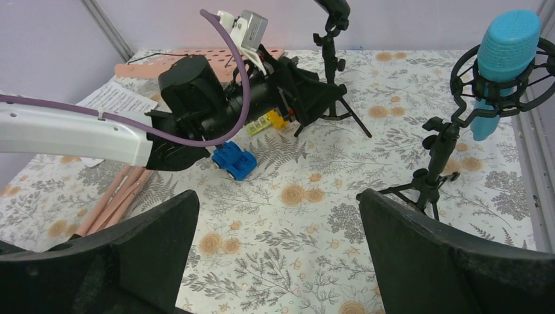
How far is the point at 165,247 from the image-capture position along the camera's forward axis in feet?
0.35

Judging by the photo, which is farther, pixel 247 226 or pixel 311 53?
pixel 311 53

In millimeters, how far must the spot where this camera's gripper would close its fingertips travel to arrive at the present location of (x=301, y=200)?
376

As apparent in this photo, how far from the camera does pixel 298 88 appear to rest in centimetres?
38.1

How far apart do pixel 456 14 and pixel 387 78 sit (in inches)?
7.98

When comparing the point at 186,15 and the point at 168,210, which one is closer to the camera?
the point at 168,210

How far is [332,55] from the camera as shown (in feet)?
1.59

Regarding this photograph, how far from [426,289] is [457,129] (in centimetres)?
27.9

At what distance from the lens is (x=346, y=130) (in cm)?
59.8

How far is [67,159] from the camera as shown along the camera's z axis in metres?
0.72

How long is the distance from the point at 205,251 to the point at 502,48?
48.7cm

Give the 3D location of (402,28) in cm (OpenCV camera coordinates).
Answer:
(30.3, -32.5, 69.3)

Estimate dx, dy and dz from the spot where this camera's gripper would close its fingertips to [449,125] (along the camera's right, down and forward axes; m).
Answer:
(0.188, -0.056, 0.160)

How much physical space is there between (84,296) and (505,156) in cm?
61.3

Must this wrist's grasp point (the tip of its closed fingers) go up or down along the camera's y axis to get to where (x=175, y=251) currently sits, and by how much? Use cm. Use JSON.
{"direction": "down", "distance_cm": 2.0}

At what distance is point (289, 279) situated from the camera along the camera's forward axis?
1.441ft

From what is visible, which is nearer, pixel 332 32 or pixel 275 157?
pixel 332 32

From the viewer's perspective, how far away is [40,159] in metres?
0.75

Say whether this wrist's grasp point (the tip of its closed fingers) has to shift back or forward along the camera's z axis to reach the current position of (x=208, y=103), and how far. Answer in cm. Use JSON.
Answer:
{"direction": "forward", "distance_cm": 21.0}

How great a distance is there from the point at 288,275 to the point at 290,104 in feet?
0.86

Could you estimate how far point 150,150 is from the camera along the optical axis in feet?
1.22

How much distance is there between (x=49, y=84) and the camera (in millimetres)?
814

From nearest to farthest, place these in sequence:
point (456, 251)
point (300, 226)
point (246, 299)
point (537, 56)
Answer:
point (456, 251)
point (537, 56)
point (246, 299)
point (300, 226)

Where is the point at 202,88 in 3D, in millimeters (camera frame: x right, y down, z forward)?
(-93, -85, 337)

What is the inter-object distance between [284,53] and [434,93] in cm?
42.3

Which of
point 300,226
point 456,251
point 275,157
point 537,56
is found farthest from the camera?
point 275,157

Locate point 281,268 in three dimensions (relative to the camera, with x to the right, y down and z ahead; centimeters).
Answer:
(0.2, 17.3, 45.1)
